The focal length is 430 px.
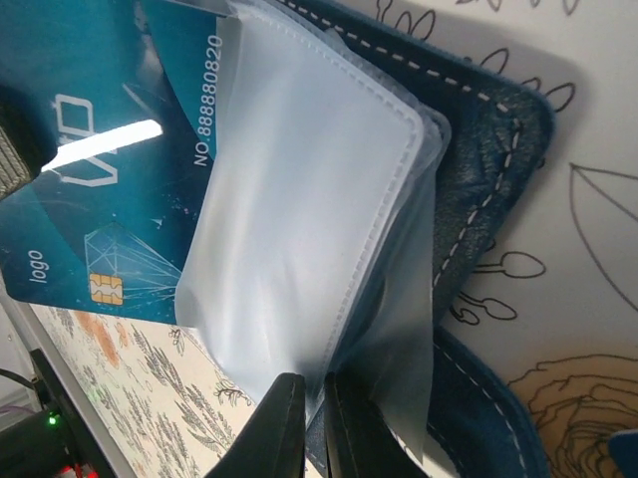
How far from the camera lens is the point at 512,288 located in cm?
6.3

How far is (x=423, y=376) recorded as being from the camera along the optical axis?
0.078 m

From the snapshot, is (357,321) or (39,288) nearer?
(357,321)

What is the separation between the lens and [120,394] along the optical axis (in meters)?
0.262

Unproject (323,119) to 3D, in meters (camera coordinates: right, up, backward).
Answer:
(0.001, 0.020, -0.071)

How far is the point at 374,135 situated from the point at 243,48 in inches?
1.30

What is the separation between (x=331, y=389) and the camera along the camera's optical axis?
0.272ft

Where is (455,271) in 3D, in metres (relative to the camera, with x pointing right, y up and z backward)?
(0.021, -0.005, -0.068)

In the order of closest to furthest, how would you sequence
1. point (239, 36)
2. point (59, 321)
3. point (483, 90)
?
1. point (483, 90)
2. point (239, 36)
3. point (59, 321)

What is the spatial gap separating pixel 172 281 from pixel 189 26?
6.4cm

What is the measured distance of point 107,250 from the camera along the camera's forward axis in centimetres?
10.8

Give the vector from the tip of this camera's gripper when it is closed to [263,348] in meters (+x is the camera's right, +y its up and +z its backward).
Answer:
(-0.014, 0.009, -0.006)

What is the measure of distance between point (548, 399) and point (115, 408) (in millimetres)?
297

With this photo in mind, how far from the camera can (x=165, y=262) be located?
0.111 m

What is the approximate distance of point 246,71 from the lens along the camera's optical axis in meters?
0.080

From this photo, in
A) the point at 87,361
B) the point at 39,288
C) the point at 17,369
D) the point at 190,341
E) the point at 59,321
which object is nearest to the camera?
the point at 39,288

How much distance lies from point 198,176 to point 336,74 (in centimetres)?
4.4

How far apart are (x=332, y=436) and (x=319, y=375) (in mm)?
19

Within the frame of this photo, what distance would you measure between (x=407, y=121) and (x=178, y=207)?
62 millimetres

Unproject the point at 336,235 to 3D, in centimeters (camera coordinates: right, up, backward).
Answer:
(0.3, 0.1, -7.5)

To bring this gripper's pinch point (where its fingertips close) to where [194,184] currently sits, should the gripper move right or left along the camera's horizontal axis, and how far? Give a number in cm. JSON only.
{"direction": "left", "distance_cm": 2.9}

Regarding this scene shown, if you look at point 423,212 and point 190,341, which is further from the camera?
point 190,341

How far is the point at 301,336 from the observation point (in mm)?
89

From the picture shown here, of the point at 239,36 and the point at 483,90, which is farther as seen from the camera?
the point at 239,36

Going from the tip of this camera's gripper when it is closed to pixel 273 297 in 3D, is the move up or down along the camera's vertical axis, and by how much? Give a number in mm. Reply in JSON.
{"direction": "up", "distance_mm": 22}

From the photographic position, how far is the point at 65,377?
0.388 metres

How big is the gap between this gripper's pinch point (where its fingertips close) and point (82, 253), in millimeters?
70
